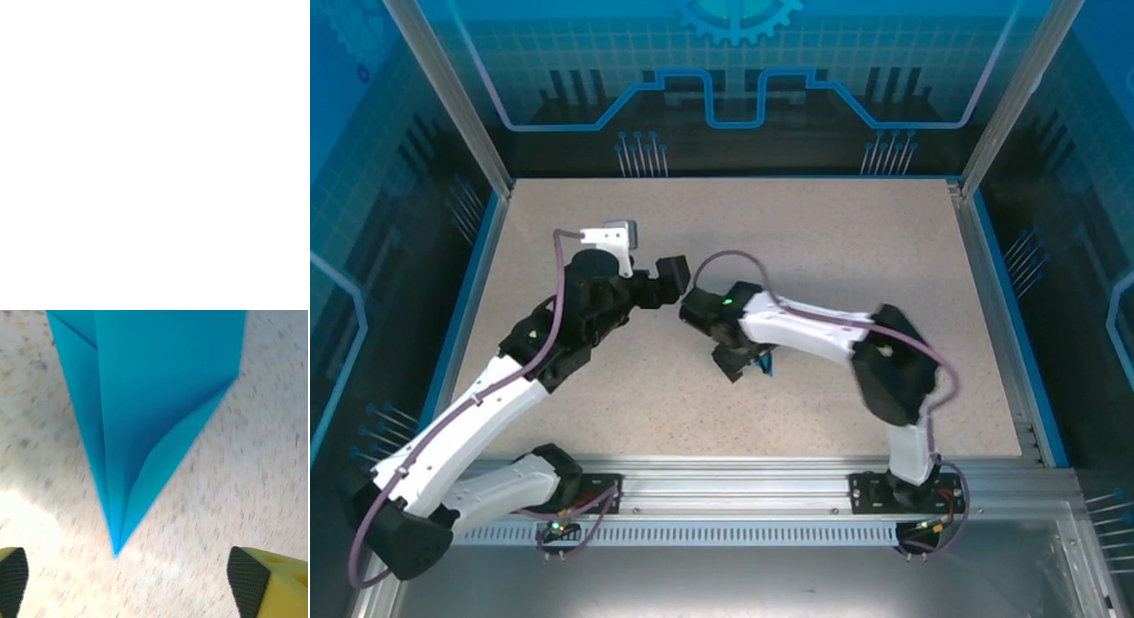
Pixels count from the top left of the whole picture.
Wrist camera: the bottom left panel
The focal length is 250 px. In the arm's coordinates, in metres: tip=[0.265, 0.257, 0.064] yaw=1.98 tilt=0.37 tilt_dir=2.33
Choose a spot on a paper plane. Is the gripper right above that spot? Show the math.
Paper plane: pixel (155, 406)
Going straight down, the gripper lands at: (93, 497)
Error right in the image ~ 0.036 m
Error up in the image ~ 0.050 m
Image right, in the arm's axes = (cos(yaw), sin(yaw)) = (cos(1.98), sin(1.98)) = (-0.398, 0.917)
Image up, in the arm's axes = (-sin(yaw), cos(yaw)) = (-0.917, -0.398)
Move = error right * image right + error up * image up = 0.036 * (-0.398, 0.917) + 0.050 * (-0.917, -0.398) = (-0.060, 0.013) m
New position = tip + move = (0.265, 0.257) + (-0.060, 0.013) = (0.205, 0.270) m
Length of the move = sqrt((-0.060)**2 + 0.013**2) = 0.061 m
Lined up (within 0.02 m)? 0.061 >= 0.02, so no
